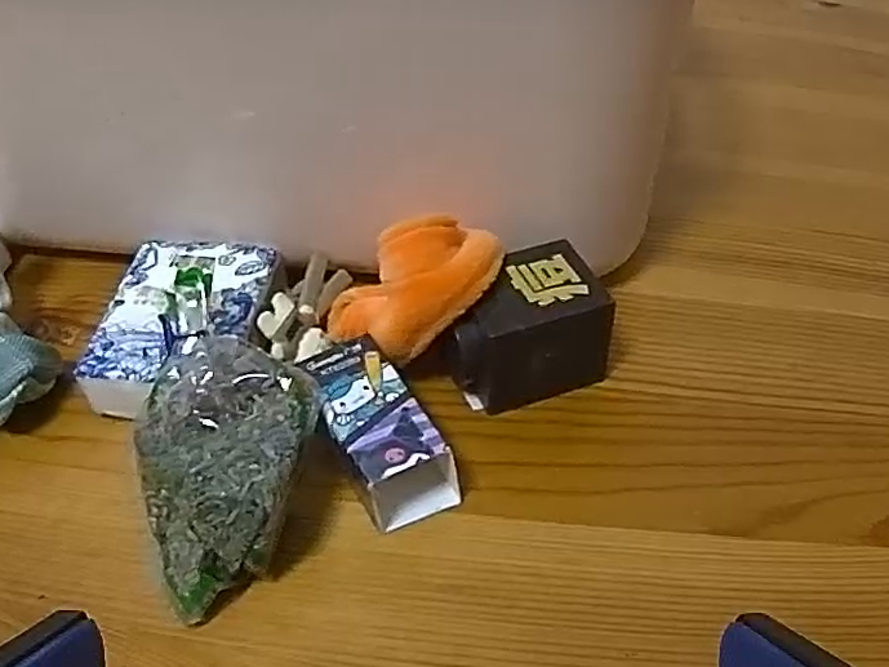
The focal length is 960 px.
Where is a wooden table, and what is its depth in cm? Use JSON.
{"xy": [884, 462], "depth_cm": 26.6}
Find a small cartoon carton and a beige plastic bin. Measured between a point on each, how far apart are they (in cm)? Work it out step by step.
Small cartoon carton: pixel (387, 430), depth: about 24.8 cm
Beige plastic bin: pixel (278, 62), depth: about 25.0 cm
Gap in the image plane: about 10.5 cm
Depth gap = 25.0 - 24.8 = 0.2 cm
Total distance = sqrt(gap in the image plane^2 + depth gap^2) = sqrt(10.5^2 + 0.2^2) = 10.5 cm
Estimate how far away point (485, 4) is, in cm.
22.9
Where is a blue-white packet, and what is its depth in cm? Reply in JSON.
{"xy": [174, 327], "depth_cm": 27.6}
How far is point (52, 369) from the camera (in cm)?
28.3
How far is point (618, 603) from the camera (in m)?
0.237
